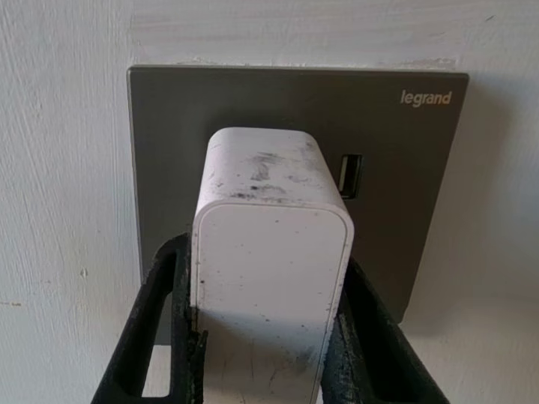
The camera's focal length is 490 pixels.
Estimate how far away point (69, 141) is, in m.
0.15
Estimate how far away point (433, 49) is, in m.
0.13
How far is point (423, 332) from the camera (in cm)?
17.8
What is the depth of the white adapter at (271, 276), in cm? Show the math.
Physical size ≈ 3.0 cm
Endpoints: (191, 272), (342, 280)
Size in the image = sqrt((342 - 191)^2 + (280 - 272)^2) = 151 px
Distance = focal length * physical size / size in the image = 490 * 3.0 / 151 = 9.7 cm
